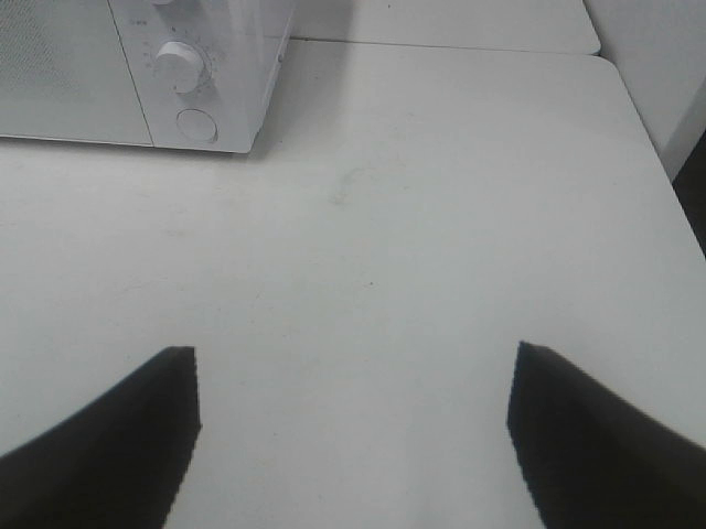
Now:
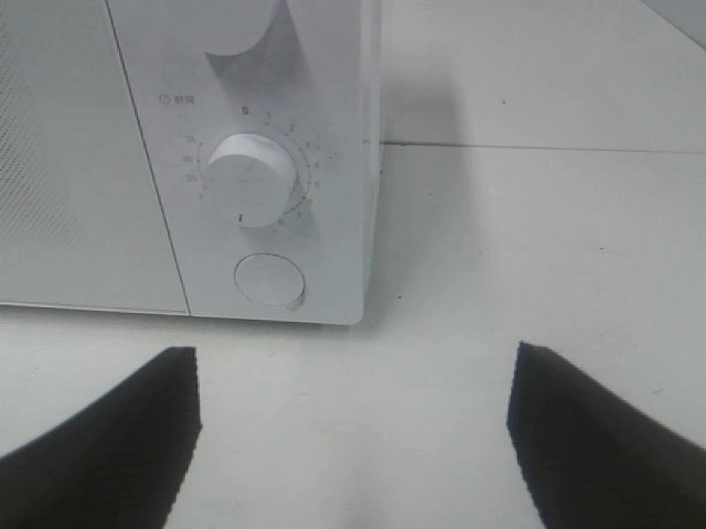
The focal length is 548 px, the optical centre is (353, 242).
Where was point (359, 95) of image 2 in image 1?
[231, 23]
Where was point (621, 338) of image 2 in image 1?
[402, 165]
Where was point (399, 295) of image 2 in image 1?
[281, 140]
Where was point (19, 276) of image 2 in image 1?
[52, 119]
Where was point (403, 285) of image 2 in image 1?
[285, 135]
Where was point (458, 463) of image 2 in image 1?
[294, 218]
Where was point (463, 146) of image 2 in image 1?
[348, 41]
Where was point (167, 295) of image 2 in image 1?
[139, 133]
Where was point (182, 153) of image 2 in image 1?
[142, 51]
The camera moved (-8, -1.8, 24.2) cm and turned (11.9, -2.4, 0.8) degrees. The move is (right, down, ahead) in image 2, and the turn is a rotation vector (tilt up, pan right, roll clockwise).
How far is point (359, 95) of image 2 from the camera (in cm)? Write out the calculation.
Match in image 1: (231, 23)
Lens distortion: small
Without the rotation = (231, 23) rotated by (-11.9, 2.4, -0.8) degrees = (259, 149)
Disparity in x = 259 − 359 = -100 px
Pixels from centre = 259 − 353 = -94 px
Depth = (focal length × move right − pixels from centre × move ahead) ÷ disparity = (548 × (-8) − (-94) × 24.2) ÷ (-100) = (-4384 − (-2274.8)) ÷ (-100) = -2109.2 ÷ (-100) = 21.1 cm
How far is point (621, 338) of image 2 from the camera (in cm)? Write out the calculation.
Match in image 1: (402, 165)
Lens distortion: small
Without the rotation = (402, 165) rotated by (-11.9, 2.4, -0.8) degrees = (425, 278)
Disparity in x = 425 − 621 = -196 px
Pixels from centre = 425 − 353 = 72 px
Depth = (focal length × move right − pixels from centre × move ahead) ÷ disparity = (548 × (-8) − 72 × 24.2) ÷ (-196) = (-4384 − 1742.4) ÷ (-196) = -6126.4 ÷ (-196) = 31.3 cm
